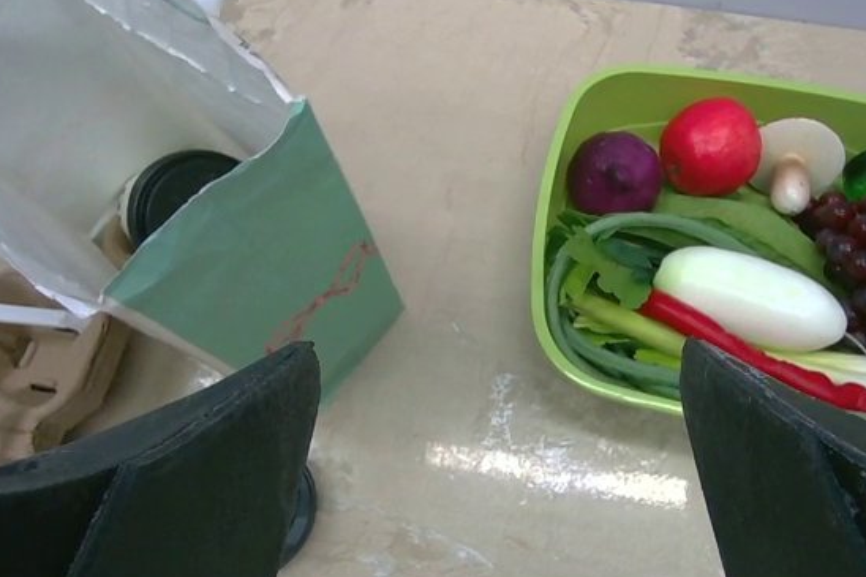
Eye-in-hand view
The side-to-side move that centers the gripper on the bag located at 114,73 is 24.9 cm to the left.
